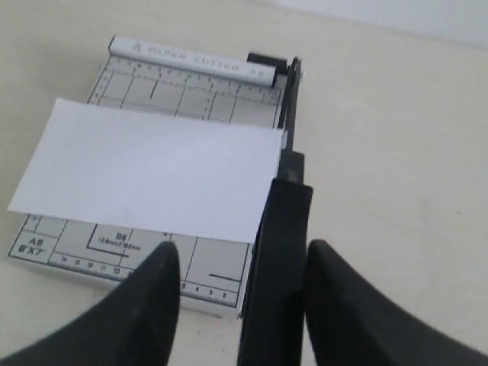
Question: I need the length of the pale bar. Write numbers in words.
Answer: One hundred seventy-three millimetres

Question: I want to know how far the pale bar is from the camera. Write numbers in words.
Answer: Three hundred eighty-five millimetres

